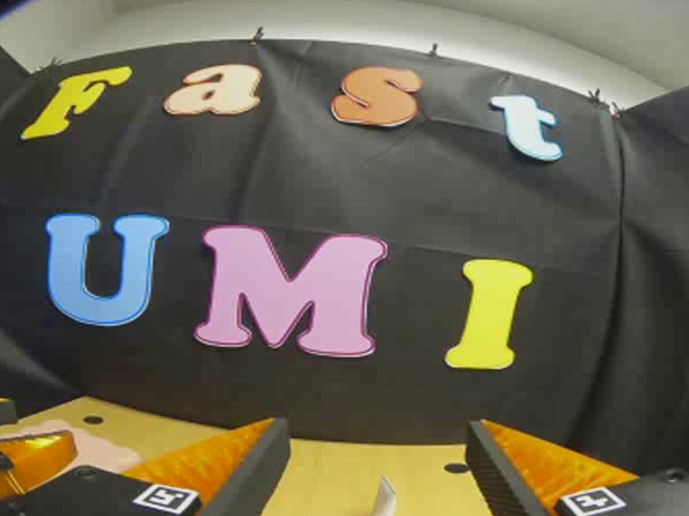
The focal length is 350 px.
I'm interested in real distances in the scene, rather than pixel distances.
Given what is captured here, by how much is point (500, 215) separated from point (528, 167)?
162 millimetres

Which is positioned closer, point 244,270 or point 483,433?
point 483,433

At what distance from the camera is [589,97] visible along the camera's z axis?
701 mm

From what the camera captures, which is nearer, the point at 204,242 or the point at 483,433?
the point at 483,433

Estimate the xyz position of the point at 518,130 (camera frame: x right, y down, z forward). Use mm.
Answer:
(391, -363, 695)

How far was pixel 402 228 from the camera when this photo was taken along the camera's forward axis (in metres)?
0.679

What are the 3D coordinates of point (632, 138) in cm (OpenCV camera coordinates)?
(80.3, -45.5, 66.7)

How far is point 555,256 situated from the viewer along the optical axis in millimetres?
690

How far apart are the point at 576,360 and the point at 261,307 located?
753mm

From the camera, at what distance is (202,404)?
67.9 cm

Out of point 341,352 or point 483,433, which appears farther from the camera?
point 341,352

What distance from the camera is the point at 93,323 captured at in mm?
652

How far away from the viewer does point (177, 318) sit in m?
0.664

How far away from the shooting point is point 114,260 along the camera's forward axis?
659 mm

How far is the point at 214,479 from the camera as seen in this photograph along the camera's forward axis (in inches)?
3.14

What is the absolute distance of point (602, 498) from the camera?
4.6cm

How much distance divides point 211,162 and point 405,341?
1.920 ft

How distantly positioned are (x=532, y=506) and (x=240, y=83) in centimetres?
88.3

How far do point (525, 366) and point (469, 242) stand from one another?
1.151ft

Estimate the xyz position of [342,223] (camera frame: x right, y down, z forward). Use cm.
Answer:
(-0.5, -7.5, 67.4)

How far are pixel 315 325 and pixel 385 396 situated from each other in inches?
8.97
